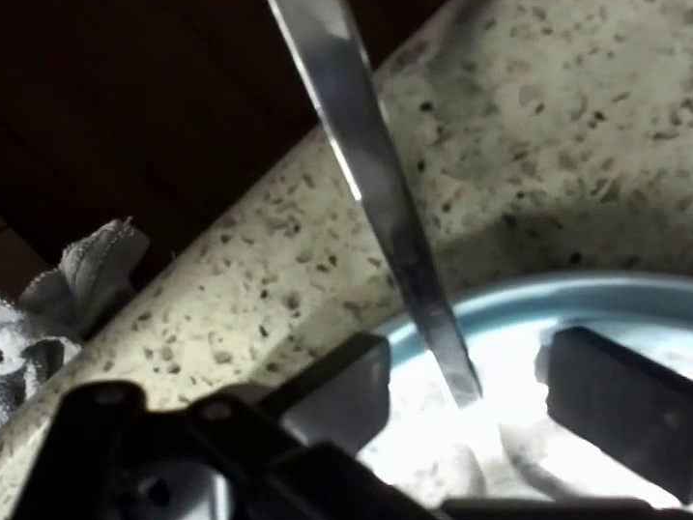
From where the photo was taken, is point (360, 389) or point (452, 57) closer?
point (360, 389)

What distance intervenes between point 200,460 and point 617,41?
117mm

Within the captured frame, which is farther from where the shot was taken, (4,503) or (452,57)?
(4,503)

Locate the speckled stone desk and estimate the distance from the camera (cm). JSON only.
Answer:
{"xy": [612, 142], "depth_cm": 15.3}

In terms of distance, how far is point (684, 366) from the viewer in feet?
0.507

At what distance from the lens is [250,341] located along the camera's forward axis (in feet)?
0.553

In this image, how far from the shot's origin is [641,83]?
15.0 cm

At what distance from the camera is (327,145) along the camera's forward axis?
160mm

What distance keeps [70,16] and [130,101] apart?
13.2 centimetres

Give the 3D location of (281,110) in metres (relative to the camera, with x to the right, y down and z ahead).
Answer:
(-0.090, -0.206, 0.984)

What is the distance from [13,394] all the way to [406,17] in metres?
0.828

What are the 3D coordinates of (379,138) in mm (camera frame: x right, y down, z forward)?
(5, -19, 114)

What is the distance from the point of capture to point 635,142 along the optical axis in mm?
153

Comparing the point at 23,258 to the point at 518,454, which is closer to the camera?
the point at 518,454

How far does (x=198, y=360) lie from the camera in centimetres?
17.0

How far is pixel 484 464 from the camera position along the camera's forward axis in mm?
172

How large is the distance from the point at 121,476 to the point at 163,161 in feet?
3.102

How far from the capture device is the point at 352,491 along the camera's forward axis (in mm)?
91
